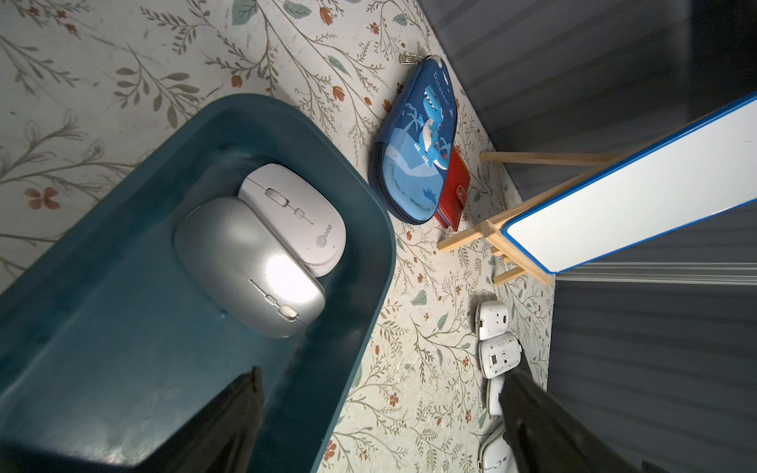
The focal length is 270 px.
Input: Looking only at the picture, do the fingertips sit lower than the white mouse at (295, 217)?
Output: yep
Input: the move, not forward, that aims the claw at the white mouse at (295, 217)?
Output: left: 6.4 centimeters, up: 0.8 centimeters
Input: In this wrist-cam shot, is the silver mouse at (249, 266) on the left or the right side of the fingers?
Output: left
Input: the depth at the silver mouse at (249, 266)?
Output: 17.0 centimeters
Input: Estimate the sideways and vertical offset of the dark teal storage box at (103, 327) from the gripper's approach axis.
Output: left: 15.5 centimeters, down: 2.2 centimeters
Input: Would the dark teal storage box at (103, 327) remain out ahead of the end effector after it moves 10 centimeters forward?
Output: nope
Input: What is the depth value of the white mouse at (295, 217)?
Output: 20.4 centimeters
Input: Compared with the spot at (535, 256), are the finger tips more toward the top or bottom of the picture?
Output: bottom
